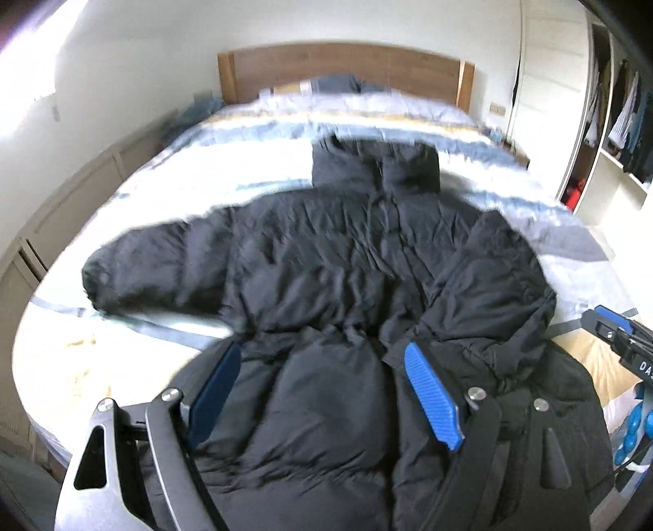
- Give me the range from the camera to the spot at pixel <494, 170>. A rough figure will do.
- 71 cm.
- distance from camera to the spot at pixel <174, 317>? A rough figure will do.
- 30 cm.
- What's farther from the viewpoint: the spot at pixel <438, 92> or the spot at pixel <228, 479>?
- The spot at pixel <438, 92>.
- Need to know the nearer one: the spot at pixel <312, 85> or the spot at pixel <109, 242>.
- The spot at pixel <109, 242>.
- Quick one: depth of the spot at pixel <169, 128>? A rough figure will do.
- 132 cm.
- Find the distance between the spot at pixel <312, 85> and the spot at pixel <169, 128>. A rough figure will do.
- 104 cm.
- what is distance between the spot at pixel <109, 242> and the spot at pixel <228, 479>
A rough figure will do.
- 43 cm.
